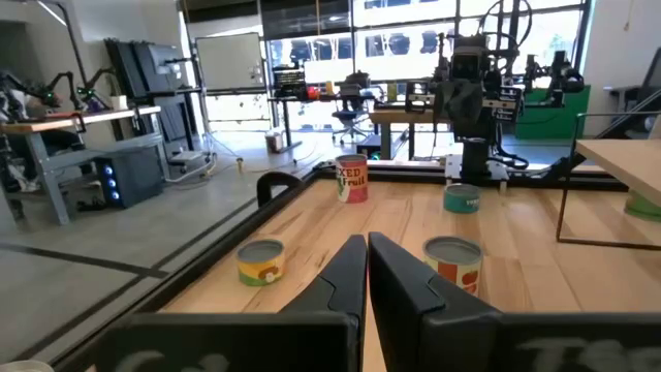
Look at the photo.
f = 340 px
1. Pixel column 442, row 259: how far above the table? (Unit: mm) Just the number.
55
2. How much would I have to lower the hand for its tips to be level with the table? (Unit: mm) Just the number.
205
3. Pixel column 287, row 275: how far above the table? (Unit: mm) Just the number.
0
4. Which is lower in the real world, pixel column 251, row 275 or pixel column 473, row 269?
pixel column 251, row 275
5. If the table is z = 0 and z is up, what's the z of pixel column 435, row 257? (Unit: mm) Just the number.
56
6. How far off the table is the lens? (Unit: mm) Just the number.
262
